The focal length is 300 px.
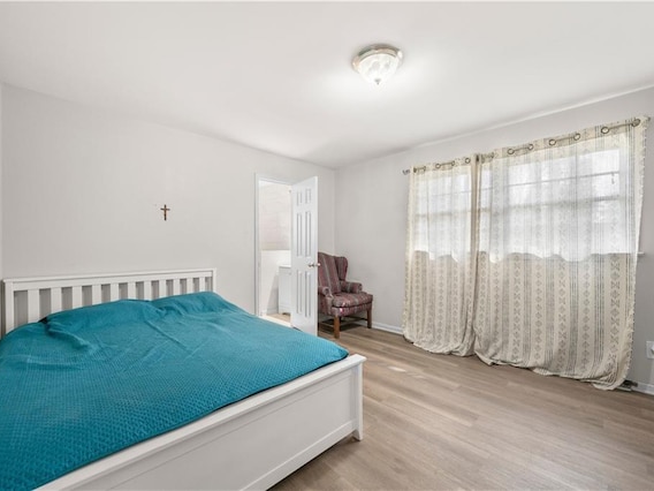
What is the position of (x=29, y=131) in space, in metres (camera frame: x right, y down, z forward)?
(-2.39, -0.91, 2.37)

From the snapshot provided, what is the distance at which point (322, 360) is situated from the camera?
173 cm

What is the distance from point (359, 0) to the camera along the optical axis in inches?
60.2

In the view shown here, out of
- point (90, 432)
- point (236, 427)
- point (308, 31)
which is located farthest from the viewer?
point (308, 31)

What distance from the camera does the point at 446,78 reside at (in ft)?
7.43

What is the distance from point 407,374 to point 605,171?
242 centimetres

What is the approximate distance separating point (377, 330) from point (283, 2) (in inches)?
150

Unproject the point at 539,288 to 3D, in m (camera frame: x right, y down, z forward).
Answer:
(2.00, 0.41, 2.88)

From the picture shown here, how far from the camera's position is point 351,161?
4.54 m

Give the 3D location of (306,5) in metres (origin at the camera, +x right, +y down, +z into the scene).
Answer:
(-0.11, -1.24, 1.55)

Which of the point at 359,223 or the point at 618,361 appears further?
the point at 359,223

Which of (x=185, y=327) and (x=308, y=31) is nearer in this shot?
(x=308, y=31)

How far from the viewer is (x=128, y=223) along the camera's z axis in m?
2.84

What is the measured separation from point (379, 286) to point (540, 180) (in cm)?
228

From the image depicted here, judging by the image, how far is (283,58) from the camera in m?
1.98

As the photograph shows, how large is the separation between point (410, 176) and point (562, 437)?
9.47ft

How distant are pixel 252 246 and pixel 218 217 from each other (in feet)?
1.82

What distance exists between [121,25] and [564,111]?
11.6ft

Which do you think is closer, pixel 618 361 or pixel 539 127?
pixel 618 361

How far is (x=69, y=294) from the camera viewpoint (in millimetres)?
2513

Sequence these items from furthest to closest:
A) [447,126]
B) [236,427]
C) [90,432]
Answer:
[447,126] > [236,427] > [90,432]

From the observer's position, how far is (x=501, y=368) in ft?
9.69

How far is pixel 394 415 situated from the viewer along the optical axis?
211cm
